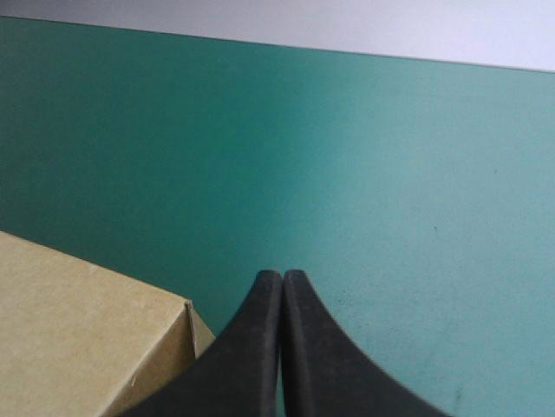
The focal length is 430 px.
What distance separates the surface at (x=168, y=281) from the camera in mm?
Approximately 452mm
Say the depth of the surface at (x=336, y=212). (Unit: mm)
Approximately 455mm
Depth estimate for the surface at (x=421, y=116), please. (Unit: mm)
Approximately 489mm
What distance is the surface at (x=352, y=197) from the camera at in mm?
Approximately 459mm
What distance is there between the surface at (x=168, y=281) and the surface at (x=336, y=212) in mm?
Approximately 192mm
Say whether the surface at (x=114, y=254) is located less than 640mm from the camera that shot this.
Yes
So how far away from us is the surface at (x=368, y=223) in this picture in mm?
Approximately 443mm
